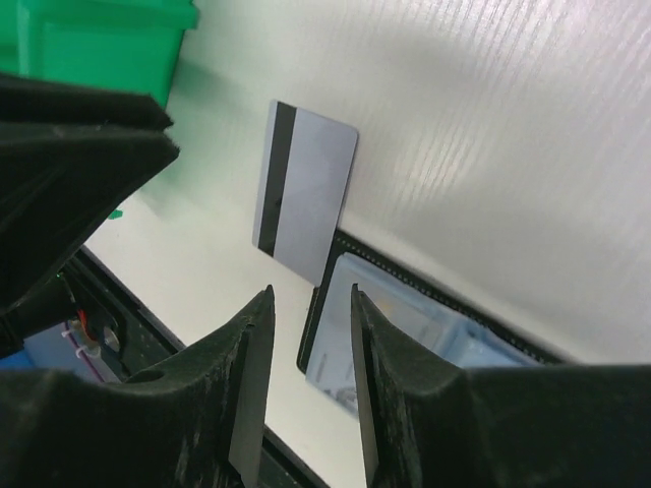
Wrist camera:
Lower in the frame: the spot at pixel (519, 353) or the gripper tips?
the spot at pixel (519, 353)
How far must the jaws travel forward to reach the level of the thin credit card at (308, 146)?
8.0 centimeters
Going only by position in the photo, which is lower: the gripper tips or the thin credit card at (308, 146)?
the gripper tips
